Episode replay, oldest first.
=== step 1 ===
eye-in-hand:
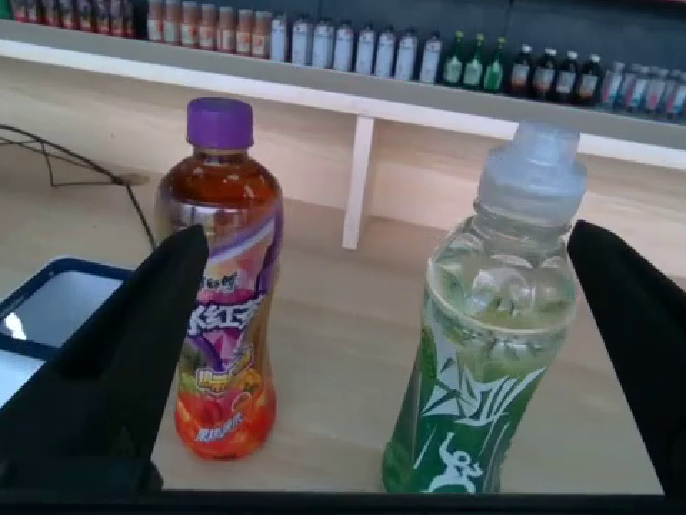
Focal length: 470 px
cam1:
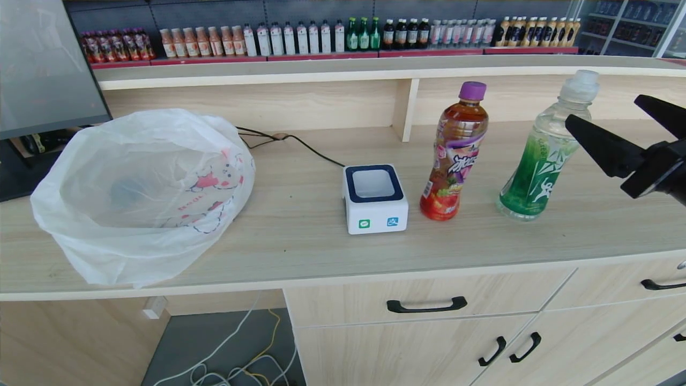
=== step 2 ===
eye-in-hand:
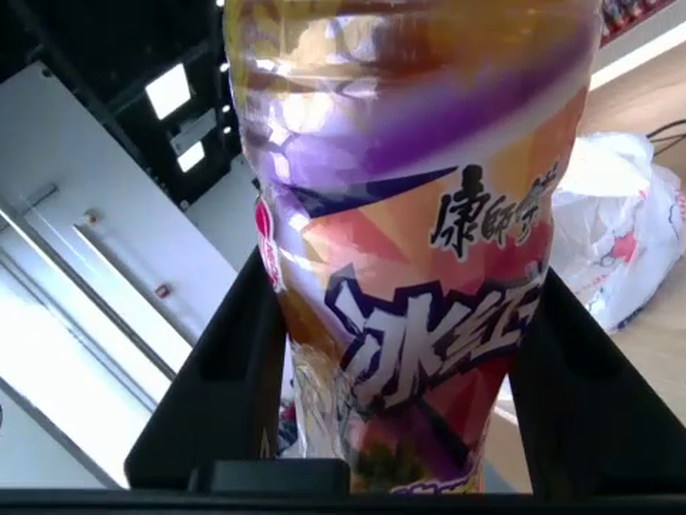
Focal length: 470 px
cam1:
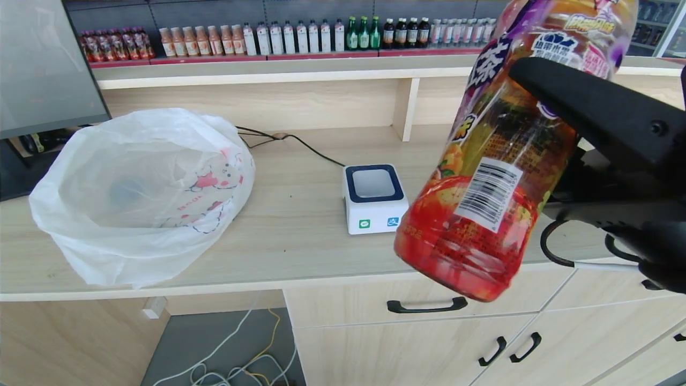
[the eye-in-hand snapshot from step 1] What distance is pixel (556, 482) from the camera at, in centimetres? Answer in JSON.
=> {"answer_cm": 30.6}
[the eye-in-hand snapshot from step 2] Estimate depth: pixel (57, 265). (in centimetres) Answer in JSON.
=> {"answer_cm": 362.8}
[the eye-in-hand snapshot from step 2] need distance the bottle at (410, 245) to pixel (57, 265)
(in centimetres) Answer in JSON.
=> {"answer_cm": 417.9}
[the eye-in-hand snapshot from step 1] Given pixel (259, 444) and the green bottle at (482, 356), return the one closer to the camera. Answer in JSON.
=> {"answer": "green bottle at (482, 356)"}
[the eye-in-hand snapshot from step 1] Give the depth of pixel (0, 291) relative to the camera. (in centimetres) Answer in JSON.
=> {"answer_cm": 42.0}
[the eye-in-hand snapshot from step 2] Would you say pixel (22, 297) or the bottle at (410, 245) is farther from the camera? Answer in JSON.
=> {"answer": "pixel (22, 297)"}
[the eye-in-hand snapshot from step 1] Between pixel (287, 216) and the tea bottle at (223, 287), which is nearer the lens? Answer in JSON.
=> {"answer": "tea bottle at (223, 287)"}
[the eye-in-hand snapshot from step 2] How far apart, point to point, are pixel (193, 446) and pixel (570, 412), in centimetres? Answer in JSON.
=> {"answer_cm": 5.9}
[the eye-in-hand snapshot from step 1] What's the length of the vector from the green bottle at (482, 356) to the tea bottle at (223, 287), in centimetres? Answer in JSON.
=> {"answer_cm": 11.8}
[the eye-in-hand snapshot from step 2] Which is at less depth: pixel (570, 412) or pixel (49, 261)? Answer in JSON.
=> {"answer": "pixel (570, 412)"}
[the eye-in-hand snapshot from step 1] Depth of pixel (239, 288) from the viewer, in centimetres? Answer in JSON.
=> {"answer_cm": 22.3}
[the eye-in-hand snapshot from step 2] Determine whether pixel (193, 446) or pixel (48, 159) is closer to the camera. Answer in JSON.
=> {"answer": "pixel (193, 446)"}
